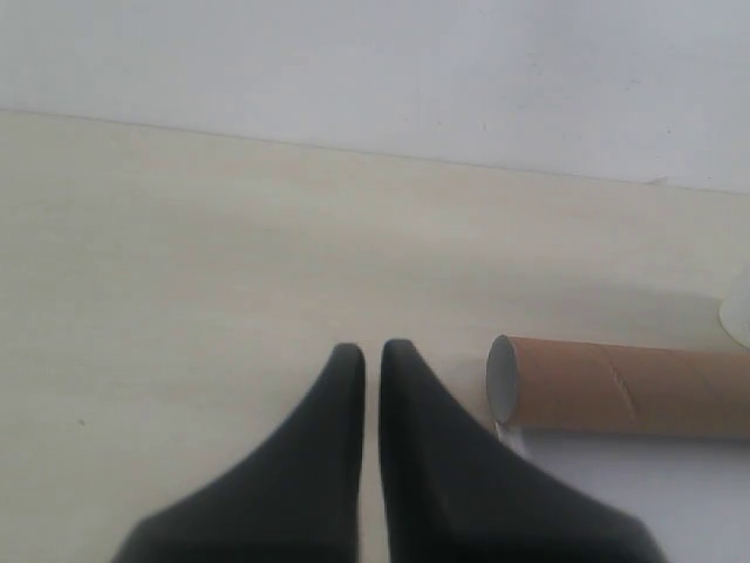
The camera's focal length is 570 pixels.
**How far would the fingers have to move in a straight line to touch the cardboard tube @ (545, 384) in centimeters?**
22.5cm.

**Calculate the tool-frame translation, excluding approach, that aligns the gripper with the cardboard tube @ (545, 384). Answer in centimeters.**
Right 9.4cm / down 10.7cm.

